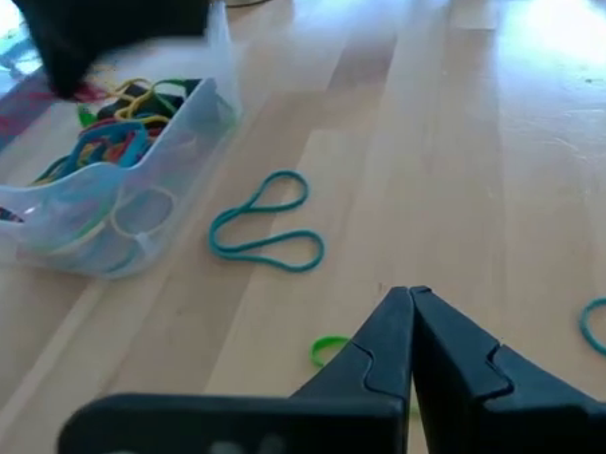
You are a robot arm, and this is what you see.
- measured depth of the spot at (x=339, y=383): 60 millimetres
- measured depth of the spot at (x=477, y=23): 411 millimetres
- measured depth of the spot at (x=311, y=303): 232 millimetres
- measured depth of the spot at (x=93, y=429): 38 millimetres
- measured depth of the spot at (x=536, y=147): 284 millimetres
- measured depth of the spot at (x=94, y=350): 234 millimetres
